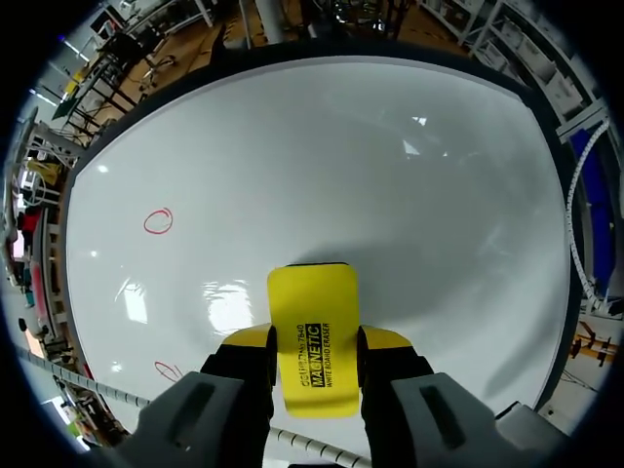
Where along the depth axis is the yellow eraser near (312, 303), counting from the camera? Roughly is fine.
about 10 cm

How long would a straight line from pixel (272, 248) to the yellow eraser near (312, 303) be? Roughly is fine.
about 6 cm

From this vantage point, how far off is pixel (290, 92)? Roughly is fine.
about 15 cm

At what distance from the camera does pixel (408, 300) appear? Roughly is fine.
about 13 cm

Pixel (214, 120) — depth? Roughly is fine.
about 15 cm

